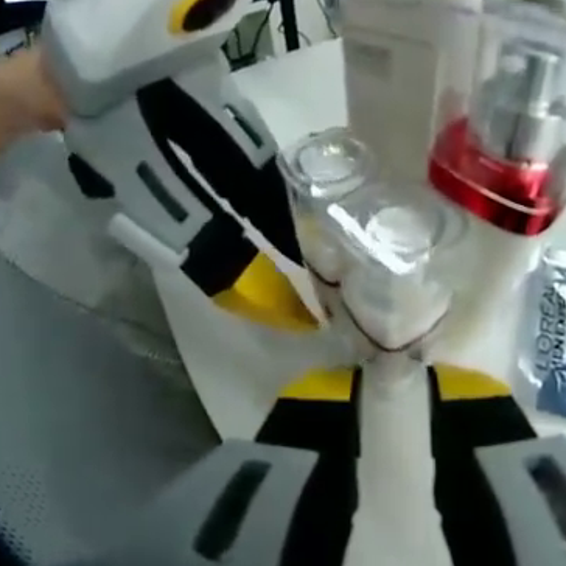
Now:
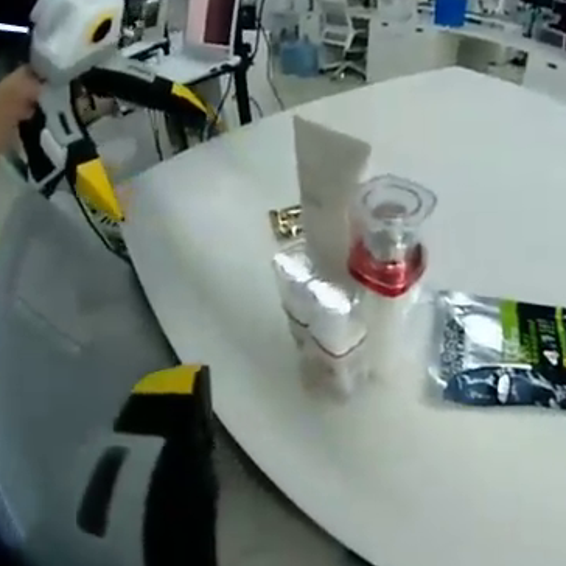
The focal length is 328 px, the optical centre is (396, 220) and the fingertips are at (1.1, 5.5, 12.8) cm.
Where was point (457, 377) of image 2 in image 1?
[555, 374]
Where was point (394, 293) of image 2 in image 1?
[526, 226]
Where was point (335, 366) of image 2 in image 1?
[383, 363]
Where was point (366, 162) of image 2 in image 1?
out of view
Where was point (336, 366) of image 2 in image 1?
[387, 361]
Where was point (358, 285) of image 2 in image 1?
[448, 207]
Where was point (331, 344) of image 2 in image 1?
[380, 327]
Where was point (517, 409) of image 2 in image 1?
out of view
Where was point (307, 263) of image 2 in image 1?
[344, 160]
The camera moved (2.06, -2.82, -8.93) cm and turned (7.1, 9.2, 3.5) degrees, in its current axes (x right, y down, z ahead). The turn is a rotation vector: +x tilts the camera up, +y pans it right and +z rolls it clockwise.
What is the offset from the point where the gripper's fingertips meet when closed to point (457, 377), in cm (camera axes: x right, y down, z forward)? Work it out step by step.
Match in image 1: (555, 374)
Lens distortion: too large to triangulate
Depth: about 24.4 cm
Right of the camera: about 4.9 cm
Down from the camera: about 12.9 cm
From the fingertips = (right, down, depth) - fingertips = (4.9, 12.9, 24.4) - (1.1, 5.5, 12.8) = (3.8, 7.4, 11.6) cm
Between the fingers? no
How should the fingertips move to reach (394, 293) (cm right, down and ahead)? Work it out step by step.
Match in image 1: (526, 226)
Lens distortion: small
Without the rotation = (526, 226) rotated by (-7.1, -9.2, -3.5) degrees = (470, 260)
Parallax in x = 470 - 394 = 76 px
Pixels from centre = 470 - 396 = 74 px
Depth = (focal length * move right - pixels from centre * move ahead) / parallax = (328 * 2.06 - 74 * (-8.93)) / 76 = (675.68 - (-660.82)) / 76 = 1336.5 / 76 = 17.6 cm
Right of the camera = (x - centre x) * depth / focal length = (394 - 396) * 17.6 / 328 = -0.1 cm
Down from the camera = (y - centre y) * depth / focal length = (293 - 220) * 17.6 / 328 = 3.9 cm
From the fingertips = (right, down, depth) - fingertips = (-0.1, 3.9, 17.6) - (1.1, 5.5, 12.8) = (-1.2, -1.6, 4.8) cm
Between the fingers? no
